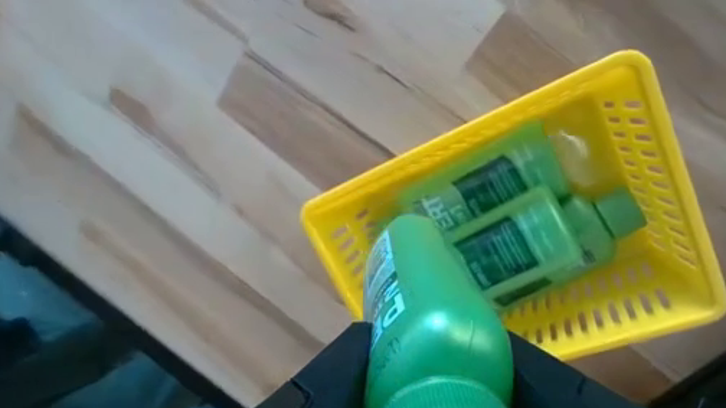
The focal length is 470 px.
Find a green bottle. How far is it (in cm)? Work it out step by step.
Pixel: (434, 356)
Edge pixels: (370, 365), (512, 364)
Span in pixels = √((512 - 370)² + (365 - 364)²) = 142 px
Physical span ≈ 2.4 cm
Depth = focal length · physical span / span in pixels = 470 · 2.4 / 142 = 7.9 cm
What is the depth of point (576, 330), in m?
0.22
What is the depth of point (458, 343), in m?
0.07
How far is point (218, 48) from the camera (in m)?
0.26
